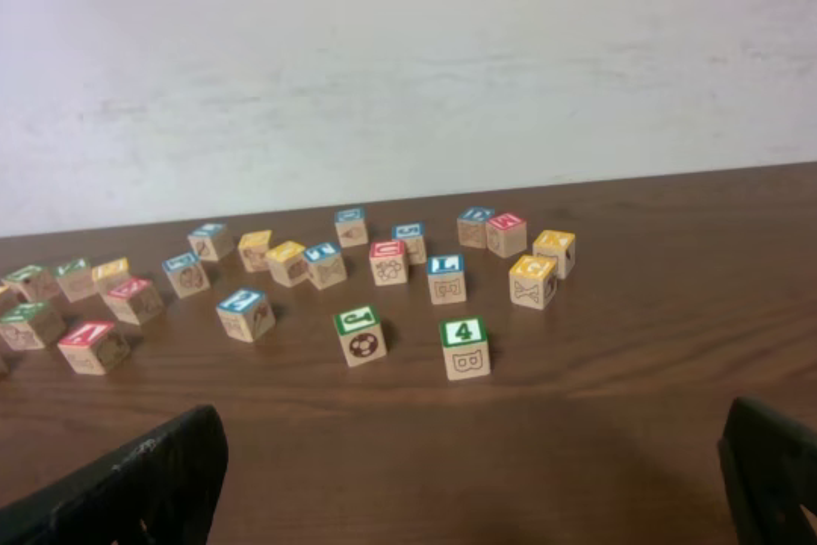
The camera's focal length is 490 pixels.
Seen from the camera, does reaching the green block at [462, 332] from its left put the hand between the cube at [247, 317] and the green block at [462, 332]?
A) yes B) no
A

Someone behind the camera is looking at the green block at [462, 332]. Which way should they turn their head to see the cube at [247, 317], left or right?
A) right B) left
B

